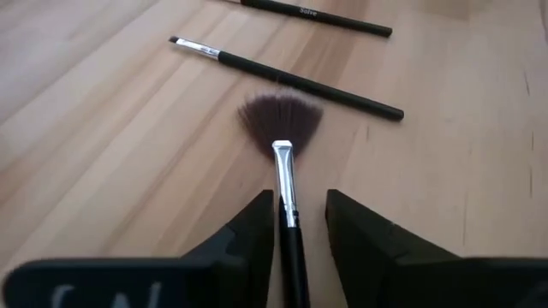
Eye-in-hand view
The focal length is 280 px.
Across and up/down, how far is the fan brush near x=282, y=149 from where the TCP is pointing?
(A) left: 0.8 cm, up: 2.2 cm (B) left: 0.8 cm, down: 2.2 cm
A
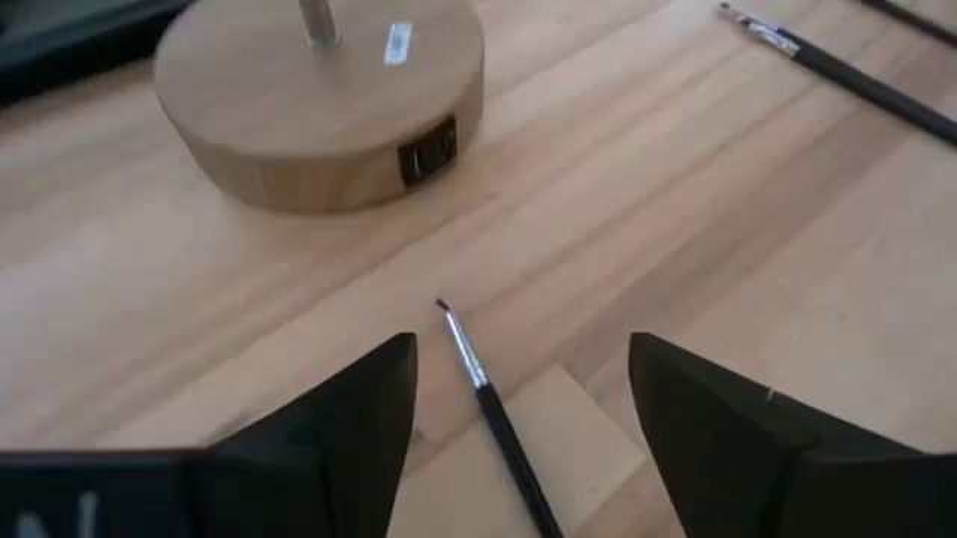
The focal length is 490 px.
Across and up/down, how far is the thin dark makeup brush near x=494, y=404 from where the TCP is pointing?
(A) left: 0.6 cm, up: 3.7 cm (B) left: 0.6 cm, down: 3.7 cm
B
